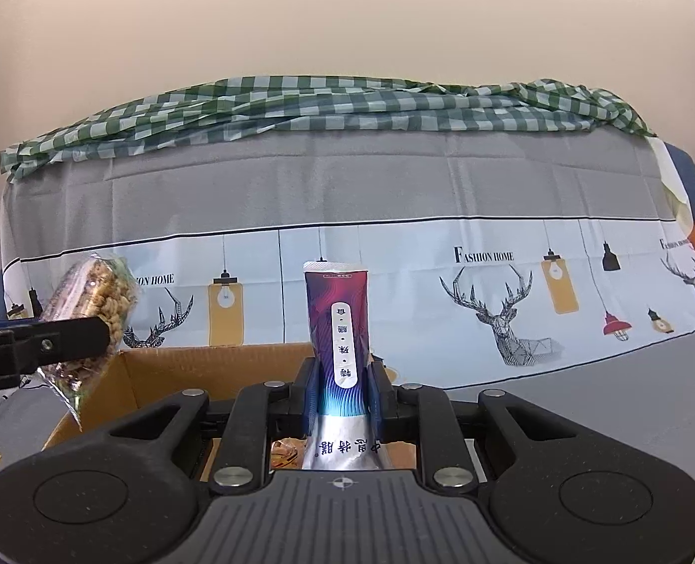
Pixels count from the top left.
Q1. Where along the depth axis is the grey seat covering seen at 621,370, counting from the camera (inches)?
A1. about 19.0 in

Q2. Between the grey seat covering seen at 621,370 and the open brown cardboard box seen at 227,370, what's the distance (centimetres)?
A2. about 59.1 cm

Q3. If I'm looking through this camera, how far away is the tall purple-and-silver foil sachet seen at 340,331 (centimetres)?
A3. about 12.1 cm

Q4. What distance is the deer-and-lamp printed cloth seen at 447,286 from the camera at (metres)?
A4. about 0.630 m

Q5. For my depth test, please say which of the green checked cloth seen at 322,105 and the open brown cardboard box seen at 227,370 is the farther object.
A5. the green checked cloth

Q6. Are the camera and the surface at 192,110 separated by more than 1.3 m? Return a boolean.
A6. false

